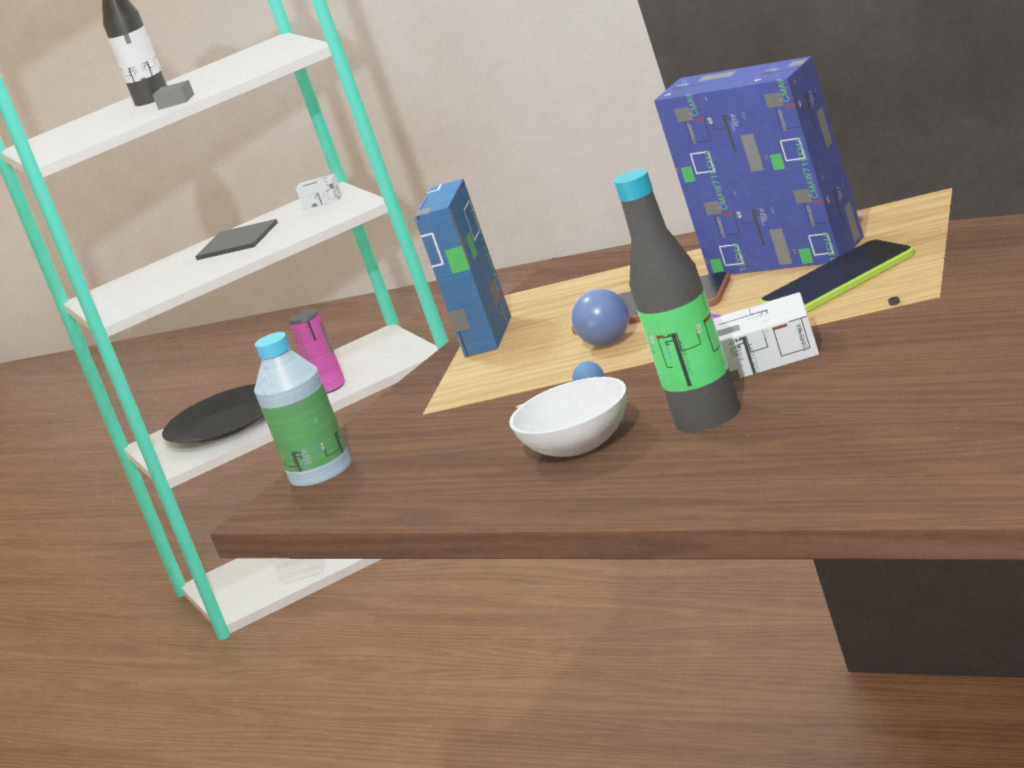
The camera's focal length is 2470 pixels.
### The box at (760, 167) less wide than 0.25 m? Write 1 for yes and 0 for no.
1

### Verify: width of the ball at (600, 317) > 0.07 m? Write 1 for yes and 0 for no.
0

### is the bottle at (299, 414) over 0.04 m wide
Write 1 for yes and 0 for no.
1

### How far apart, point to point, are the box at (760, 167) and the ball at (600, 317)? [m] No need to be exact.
0.2 m

